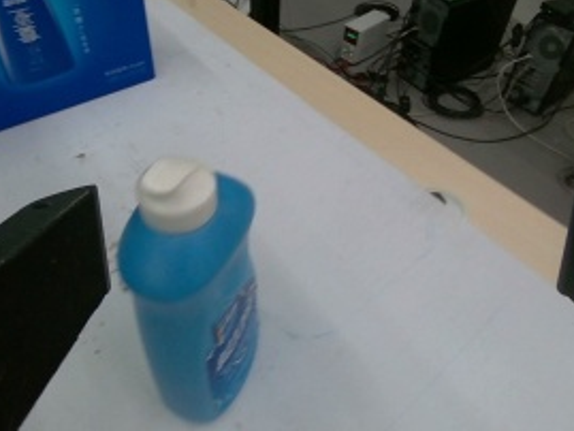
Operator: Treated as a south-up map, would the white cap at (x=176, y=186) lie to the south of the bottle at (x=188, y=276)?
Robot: yes
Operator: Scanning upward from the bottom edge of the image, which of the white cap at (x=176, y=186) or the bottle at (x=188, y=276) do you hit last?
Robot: the white cap
